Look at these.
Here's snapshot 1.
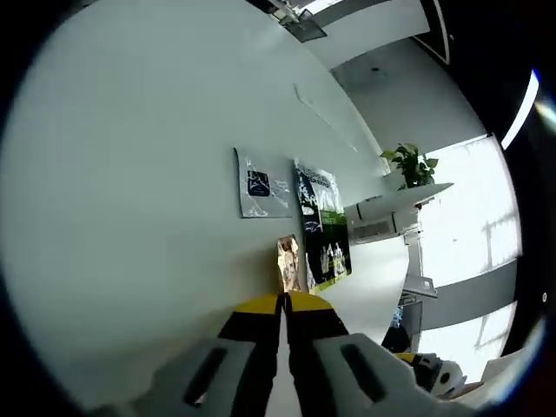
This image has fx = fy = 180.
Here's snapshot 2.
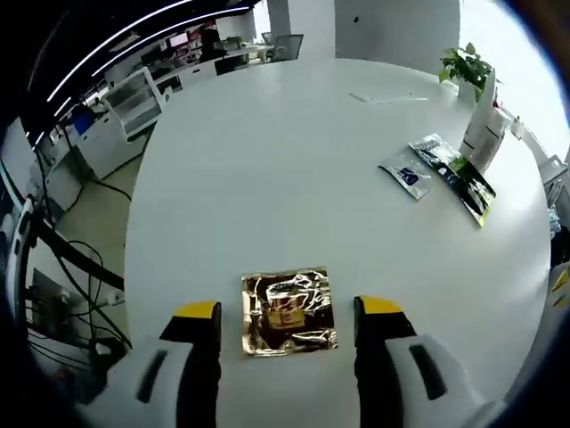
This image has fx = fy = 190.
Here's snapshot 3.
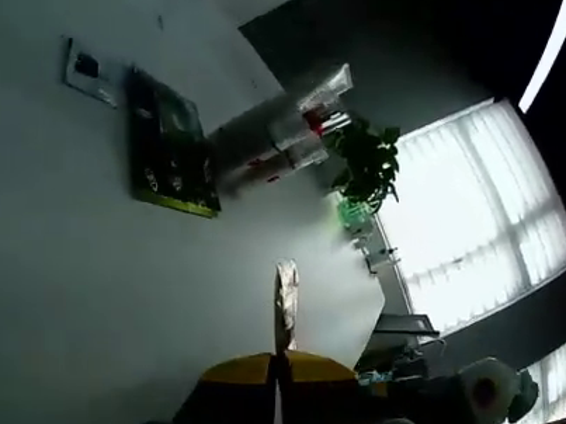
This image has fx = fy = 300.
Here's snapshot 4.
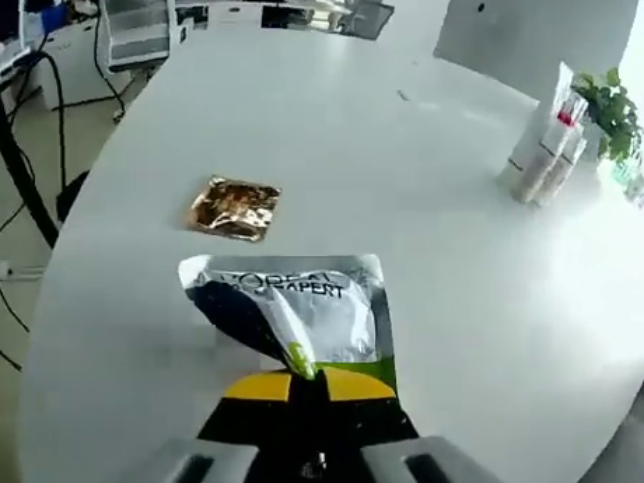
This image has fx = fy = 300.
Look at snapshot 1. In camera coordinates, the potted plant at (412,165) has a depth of eighty centimetres.
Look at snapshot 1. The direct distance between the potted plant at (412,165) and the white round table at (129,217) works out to one hundred twelve centimetres.
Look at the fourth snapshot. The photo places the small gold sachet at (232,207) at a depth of twenty-two centimetres.
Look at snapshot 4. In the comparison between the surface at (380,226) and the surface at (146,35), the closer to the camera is the surface at (380,226).
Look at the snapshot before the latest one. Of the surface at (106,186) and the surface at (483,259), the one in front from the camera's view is the surface at (106,186).
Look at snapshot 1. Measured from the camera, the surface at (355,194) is thirty-seven centimetres away.
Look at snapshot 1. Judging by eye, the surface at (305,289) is seventeen centimetres from the camera.
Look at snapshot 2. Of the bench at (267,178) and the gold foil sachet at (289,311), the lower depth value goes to the gold foil sachet.
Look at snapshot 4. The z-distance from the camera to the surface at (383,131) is thirty-seven centimetres.
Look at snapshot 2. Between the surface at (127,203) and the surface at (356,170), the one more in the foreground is the surface at (356,170).
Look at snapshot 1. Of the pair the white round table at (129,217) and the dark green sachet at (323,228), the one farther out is the dark green sachet.
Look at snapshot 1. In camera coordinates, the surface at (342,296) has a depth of twenty-three centimetres.
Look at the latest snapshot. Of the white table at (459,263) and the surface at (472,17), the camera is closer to the white table at (459,263).
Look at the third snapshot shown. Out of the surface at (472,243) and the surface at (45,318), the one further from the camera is the surface at (472,243).
